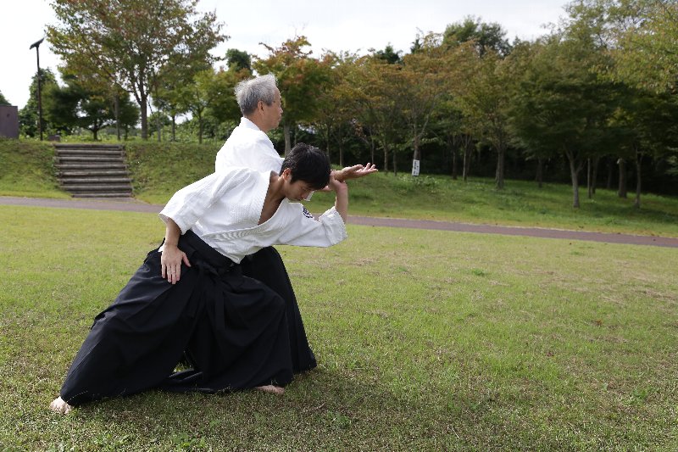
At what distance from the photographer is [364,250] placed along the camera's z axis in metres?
9.72

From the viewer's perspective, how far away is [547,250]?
37.3 ft

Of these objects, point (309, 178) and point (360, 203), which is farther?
point (360, 203)

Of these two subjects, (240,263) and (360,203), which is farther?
(360,203)

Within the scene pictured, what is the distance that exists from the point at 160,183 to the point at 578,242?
14.3 meters

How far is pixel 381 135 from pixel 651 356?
85.6 feet

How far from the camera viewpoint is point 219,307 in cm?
335

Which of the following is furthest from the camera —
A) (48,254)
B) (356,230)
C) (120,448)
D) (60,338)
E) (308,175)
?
(356,230)

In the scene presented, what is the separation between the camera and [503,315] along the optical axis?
5805 millimetres

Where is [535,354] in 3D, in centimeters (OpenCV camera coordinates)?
(170, 111, 462)

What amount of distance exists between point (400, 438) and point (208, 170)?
1993 cm

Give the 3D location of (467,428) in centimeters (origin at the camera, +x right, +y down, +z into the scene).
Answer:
(77, 121, 320)

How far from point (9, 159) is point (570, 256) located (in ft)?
62.0

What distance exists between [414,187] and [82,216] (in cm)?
1495

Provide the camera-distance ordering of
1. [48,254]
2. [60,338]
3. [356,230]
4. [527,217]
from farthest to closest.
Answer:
[527,217]
[356,230]
[48,254]
[60,338]

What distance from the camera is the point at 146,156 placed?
21750 millimetres

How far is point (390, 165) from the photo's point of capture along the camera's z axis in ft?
137

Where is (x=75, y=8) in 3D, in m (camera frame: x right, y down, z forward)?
(-10.68, -8.84, 21.64)

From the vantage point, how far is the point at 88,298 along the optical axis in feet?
17.6

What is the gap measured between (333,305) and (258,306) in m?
2.34

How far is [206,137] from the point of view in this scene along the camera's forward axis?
1569 inches

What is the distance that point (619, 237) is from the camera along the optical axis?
1590 centimetres

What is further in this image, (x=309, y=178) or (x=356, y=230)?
(x=356, y=230)
